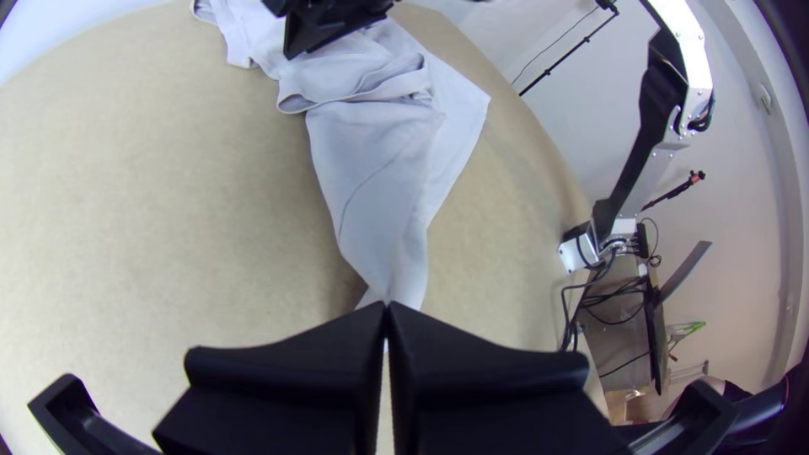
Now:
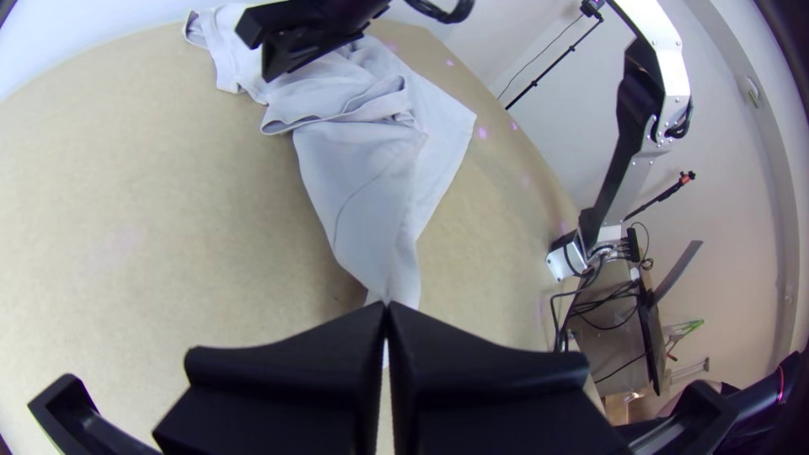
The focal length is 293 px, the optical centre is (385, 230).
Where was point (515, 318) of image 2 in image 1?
[526, 309]
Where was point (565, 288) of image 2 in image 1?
[575, 280]
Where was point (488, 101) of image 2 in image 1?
[502, 86]
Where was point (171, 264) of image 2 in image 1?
[173, 244]
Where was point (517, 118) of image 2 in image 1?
[530, 105]
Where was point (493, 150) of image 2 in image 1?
[508, 135]
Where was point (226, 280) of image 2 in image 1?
[230, 261]
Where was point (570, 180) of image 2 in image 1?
[583, 171]
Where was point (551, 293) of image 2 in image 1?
[562, 285]
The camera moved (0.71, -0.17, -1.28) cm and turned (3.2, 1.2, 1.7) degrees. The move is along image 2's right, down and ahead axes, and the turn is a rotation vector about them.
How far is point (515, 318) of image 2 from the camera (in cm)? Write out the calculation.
Match in image 1: (526, 309)
Lens distortion: too large to triangulate
Estimated depth ≈ 36.0 cm
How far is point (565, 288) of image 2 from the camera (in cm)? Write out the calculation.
Match in image 1: (575, 280)
Lens distortion: too large to triangulate
Estimated depth ≈ 46.4 cm
